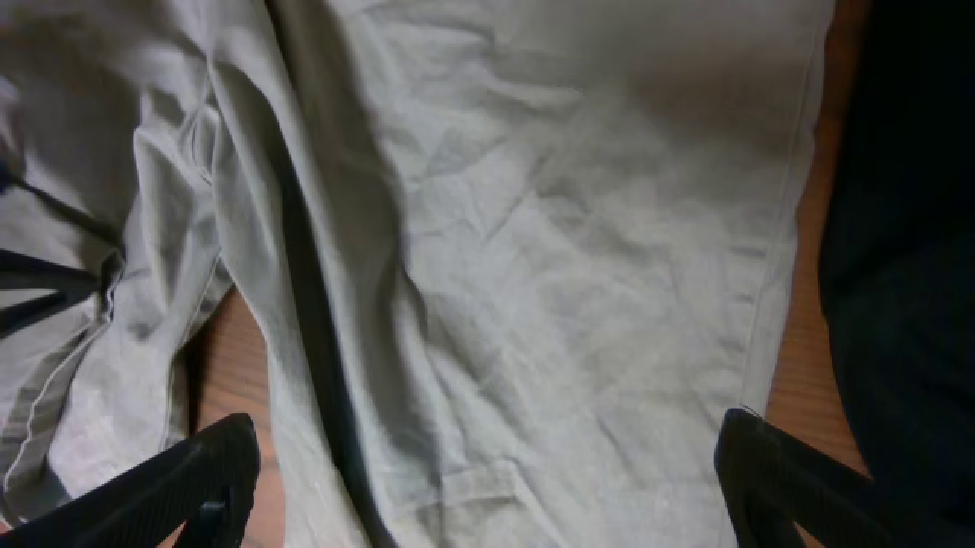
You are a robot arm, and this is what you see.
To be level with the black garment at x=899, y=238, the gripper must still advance 4 in.
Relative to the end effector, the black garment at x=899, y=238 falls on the right.
